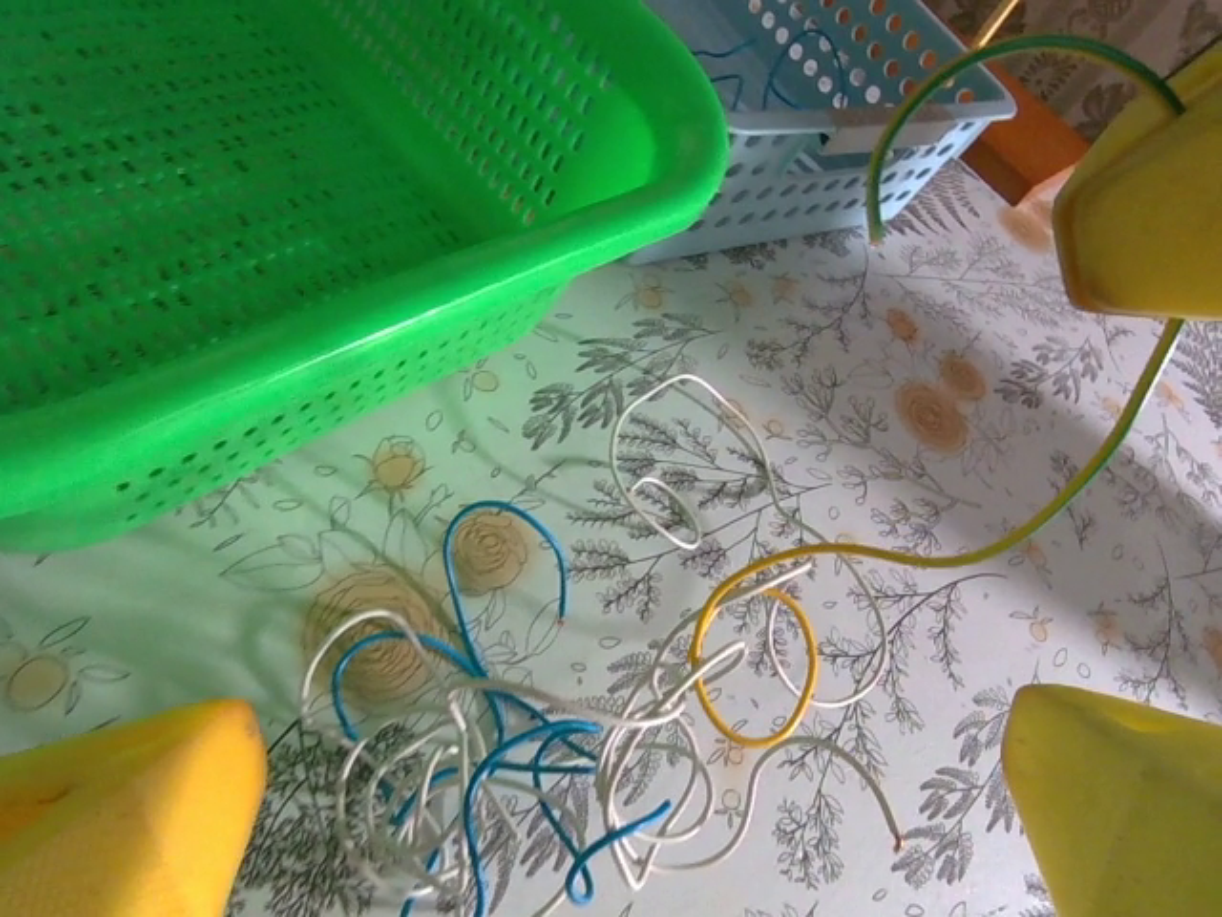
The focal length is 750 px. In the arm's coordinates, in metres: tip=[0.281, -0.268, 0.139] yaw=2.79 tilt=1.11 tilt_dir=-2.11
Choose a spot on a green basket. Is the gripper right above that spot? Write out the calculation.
Green basket: pixel (287, 211)
Where the gripper would land: (469, 860)
Gap right in the image ≈ -0.092 m
Gap up in the image ≈ 0.204 m
Image right, in the arm's axes = (cos(yaw), sin(yaw)) = (cos(2.79), sin(2.79)) = (-0.939, 0.344)
Image up, in the arm's axes = (-sin(yaw), cos(yaw)) = (-0.344, -0.939)
Move = gap right × image right + gap up × image up = -0.092 × (-0.939, 0.344) + 0.204 × (-0.344, -0.939) = (0.016, -0.223) m
New position = tip + move = (0.281, -0.268) + (0.016, -0.223) = (0.297, -0.491) m
Length of the move = √(0.016² + (-0.223)²) = 0.224 m
Lined up (within 0.02 m)? 0.224 ≥ 0.02, so no
